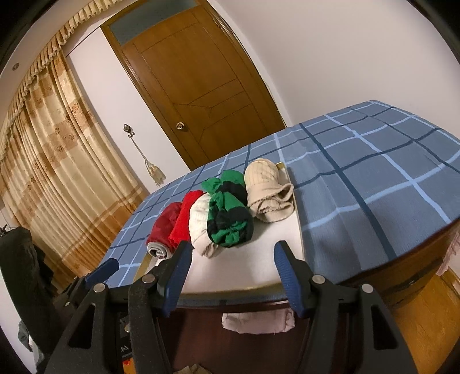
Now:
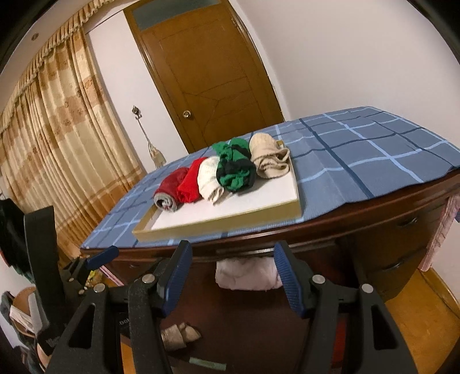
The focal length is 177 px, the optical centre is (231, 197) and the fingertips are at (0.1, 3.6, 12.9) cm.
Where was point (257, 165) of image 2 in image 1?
[255, 211]
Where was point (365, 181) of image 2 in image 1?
[387, 229]
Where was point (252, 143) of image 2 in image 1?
[247, 180]
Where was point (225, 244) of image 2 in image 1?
[225, 307]
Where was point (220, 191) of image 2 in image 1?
[214, 246]
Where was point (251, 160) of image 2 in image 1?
[247, 206]
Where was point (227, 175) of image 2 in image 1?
[219, 231]
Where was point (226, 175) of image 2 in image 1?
[218, 231]
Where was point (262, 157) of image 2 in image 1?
[260, 200]
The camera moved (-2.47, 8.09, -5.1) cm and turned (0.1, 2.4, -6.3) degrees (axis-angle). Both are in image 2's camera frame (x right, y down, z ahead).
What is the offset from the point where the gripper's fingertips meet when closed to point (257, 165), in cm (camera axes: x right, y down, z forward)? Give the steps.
In image 1: (255, 211)
Lens distortion: small
Corrected for the turn = (255, 211) rotated by (-0.1, -2.4, 6.3) degrees = (246, 213)
Disparity in y = 213 − 165 = 48 px
Pixels from centre = 213 − 197 = 16 px
Depth = (focal length × move down − pixels from centre × move ahead) ÷ disparity = (177 × 8.09 − 16 × (-5.1)) ÷ 48 = (1431.93 − (-81.6)) ÷ 48 = 1513.53 ÷ 48 = 31.5 cm
Right of the camera = (x − centre x) × depth ÷ focal length = (257 − 231) × 31.5 ÷ 177 = 4.6 cm
Down from the camera = (y − centre y) × depth ÷ focal length = (165 − 197) × 31.5 ÷ 177 = -5.7 cm
Offset = (right, down, depth) − fingertips = (4.6, -5.7, 31.5) − (0.1, 3.6, 12.9) = (4.5, -9.3, 18.6) cm
If I closed now, would that point be between the fingertips? no
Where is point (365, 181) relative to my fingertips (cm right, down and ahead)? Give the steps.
In image 1: (387, 229)
Lens distortion: too large to triangulate
Estimated depth ≈ 20.4 cm
Right of the camera ≈ 19.7 cm
Down from the camera ≈ -2.5 cm
Offset = (right, down, depth) − fingertips = (19.7, -2.5, 20.4) − (0.1, 3.6, 12.9) = (19.6, -6.1, 7.5) cm
If I closed now, would that point be between the fingertips? no
